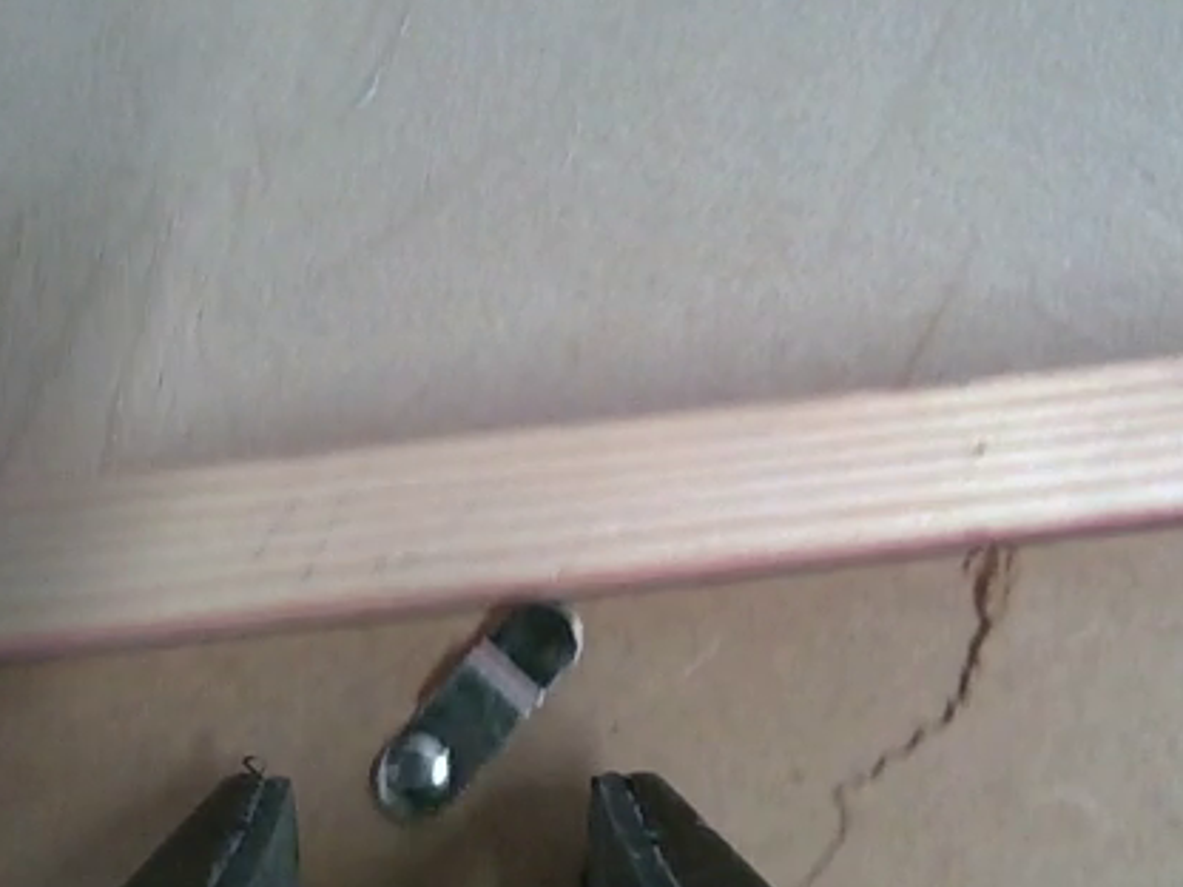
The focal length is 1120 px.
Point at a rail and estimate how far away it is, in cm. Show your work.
Location: (368, 527)
Edges: (414, 444), (432, 605)
Span in pixels = sqrt((432 - 414)^2 + (605 - 444)^2) = 162 px
Physical span ≈ 1.5 cm
Depth = focal length * physical span / span in pixels = 1120 * 1.5 / 162 = 10.4 cm
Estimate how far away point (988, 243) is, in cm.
12.3
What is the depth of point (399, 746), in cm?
10.0
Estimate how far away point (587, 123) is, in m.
0.128
